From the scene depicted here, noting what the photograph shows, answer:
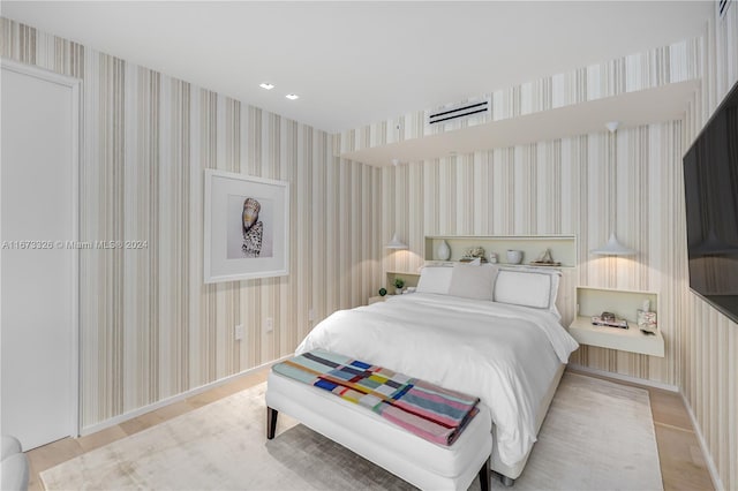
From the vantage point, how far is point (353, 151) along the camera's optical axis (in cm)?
402

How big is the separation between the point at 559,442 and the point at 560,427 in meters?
0.20

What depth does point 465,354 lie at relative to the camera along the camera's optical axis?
2043 millimetres

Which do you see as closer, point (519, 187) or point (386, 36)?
point (386, 36)

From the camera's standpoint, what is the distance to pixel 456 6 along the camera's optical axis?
193 centimetres

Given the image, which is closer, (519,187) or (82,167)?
(82,167)

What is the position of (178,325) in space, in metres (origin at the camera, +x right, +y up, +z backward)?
(-1.56, -0.66, -2.85)

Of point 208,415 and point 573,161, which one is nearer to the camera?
point 208,415

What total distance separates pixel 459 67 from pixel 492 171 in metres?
1.66

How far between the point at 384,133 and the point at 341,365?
8.13 ft

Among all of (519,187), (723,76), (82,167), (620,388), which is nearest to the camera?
(723,76)

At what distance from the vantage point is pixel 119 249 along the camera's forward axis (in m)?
2.51

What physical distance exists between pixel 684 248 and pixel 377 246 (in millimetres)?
3212

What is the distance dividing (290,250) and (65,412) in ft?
6.92

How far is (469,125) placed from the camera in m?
3.13

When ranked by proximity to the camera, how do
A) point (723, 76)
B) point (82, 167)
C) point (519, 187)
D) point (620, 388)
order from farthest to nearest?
1. point (519, 187)
2. point (620, 388)
3. point (82, 167)
4. point (723, 76)

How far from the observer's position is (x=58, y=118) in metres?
2.29

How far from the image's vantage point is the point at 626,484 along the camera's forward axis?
1.87m

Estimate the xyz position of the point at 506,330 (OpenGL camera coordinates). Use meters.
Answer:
(0.96, -0.59, -2.43)

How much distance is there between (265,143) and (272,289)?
58.0 inches

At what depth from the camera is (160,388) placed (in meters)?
2.74

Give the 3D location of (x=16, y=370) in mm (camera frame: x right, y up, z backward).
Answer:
(-2149, -763, -2123)

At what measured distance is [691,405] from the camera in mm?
2586
